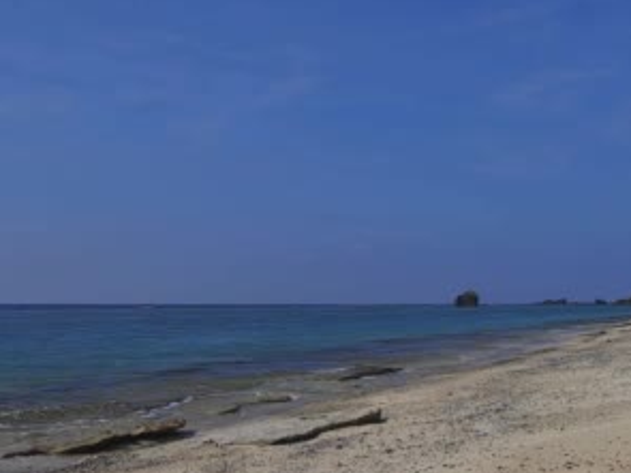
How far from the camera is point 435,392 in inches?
858

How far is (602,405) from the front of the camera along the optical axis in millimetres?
15117

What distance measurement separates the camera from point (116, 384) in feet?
98.9

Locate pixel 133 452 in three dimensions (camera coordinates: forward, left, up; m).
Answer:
(15.86, 2.92, -3.52)

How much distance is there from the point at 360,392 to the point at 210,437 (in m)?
7.78

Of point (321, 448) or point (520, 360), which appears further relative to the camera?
point (520, 360)

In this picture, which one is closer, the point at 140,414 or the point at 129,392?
the point at 140,414

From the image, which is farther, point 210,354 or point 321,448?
point 210,354

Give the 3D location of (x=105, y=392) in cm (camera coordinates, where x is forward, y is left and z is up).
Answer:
(2741, 579, -438)

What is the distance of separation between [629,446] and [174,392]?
18099 mm

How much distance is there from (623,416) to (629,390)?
12.6ft

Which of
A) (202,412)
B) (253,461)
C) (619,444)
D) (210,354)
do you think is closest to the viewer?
(619,444)

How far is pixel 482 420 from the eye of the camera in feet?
49.9

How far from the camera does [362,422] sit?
1646 centimetres

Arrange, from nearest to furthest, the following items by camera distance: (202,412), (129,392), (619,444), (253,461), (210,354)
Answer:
(619,444)
(253,461)
(202,412)
(129,392)
(210,354)

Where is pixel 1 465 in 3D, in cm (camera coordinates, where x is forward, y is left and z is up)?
(1564, 490, -361)

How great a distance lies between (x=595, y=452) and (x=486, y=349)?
31.5m

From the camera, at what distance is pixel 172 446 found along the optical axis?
1646 centimetres

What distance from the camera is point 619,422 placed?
12.6 meters

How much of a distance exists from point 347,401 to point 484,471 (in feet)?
38.8

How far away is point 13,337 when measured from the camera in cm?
6784

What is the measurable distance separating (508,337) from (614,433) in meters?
42.7

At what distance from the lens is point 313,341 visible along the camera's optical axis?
179ft
